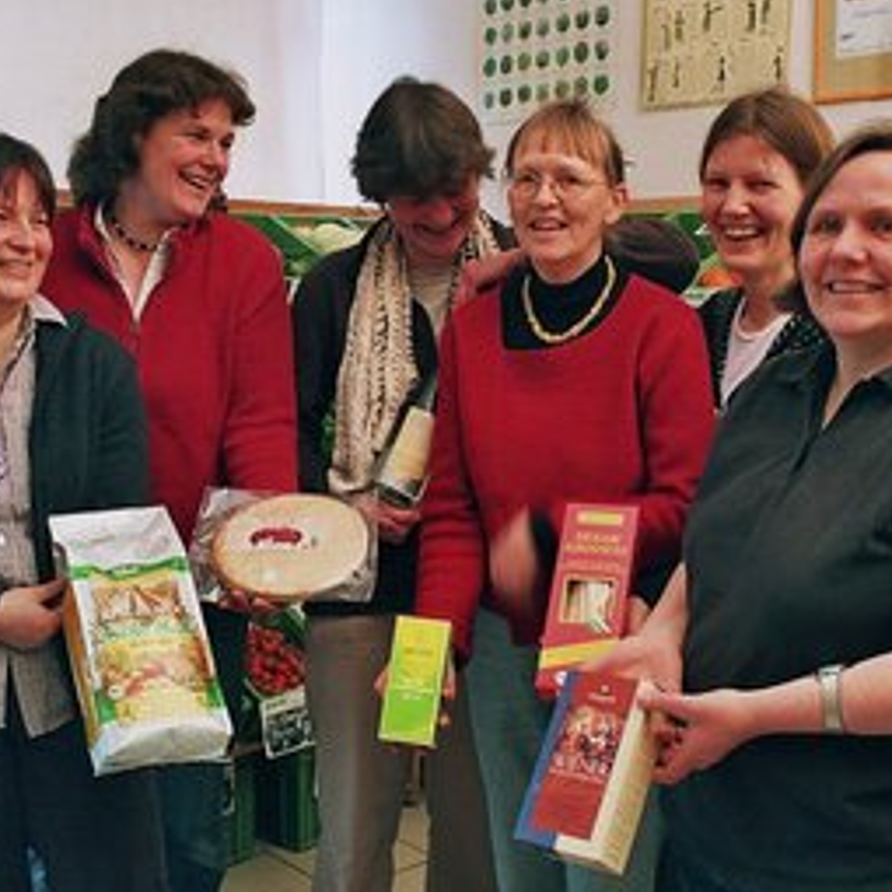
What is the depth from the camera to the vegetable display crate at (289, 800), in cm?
342.2
